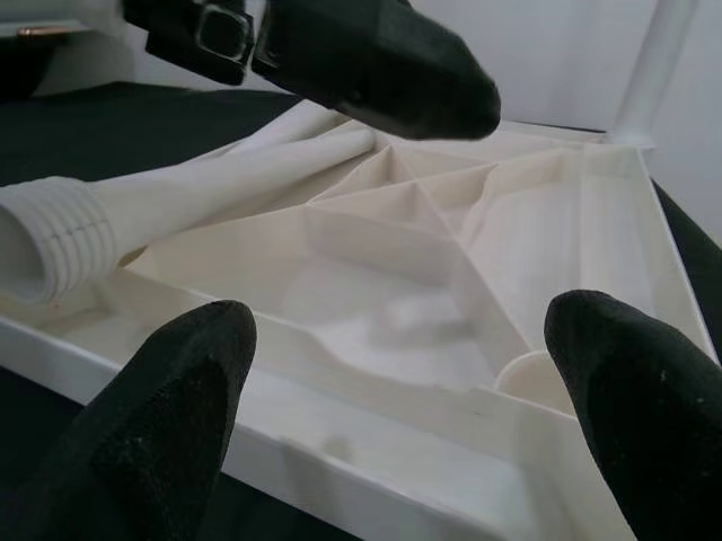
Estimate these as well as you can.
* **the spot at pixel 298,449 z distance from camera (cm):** 14.9
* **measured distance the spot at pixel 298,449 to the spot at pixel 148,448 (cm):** 9.6
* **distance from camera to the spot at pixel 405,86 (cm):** 12.0
